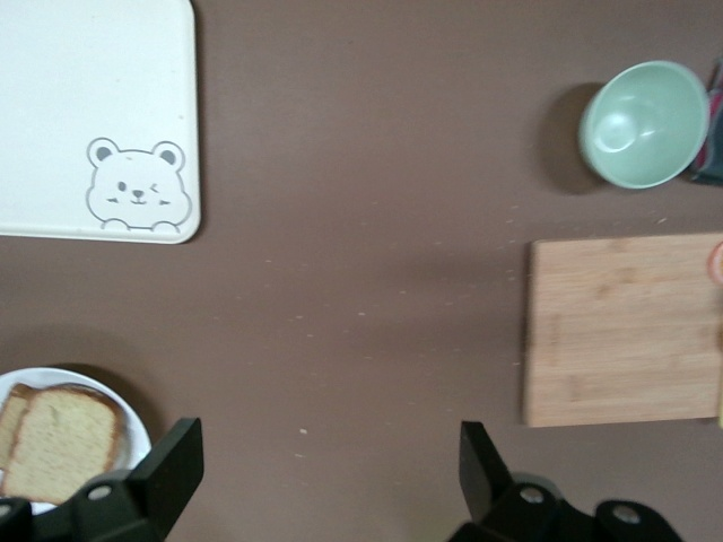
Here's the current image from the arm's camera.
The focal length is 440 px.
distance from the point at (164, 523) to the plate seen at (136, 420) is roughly 46 cm
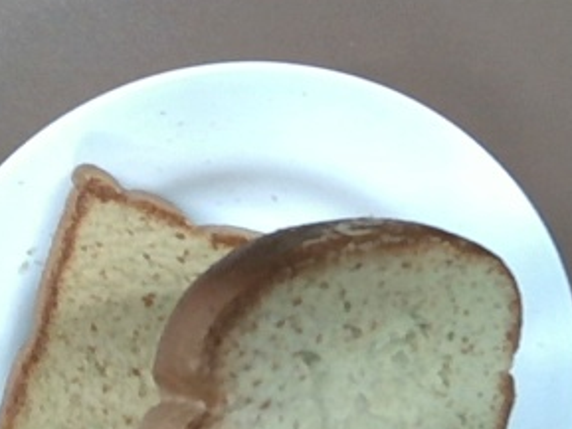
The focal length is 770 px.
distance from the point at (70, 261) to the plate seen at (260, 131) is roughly 7 cm
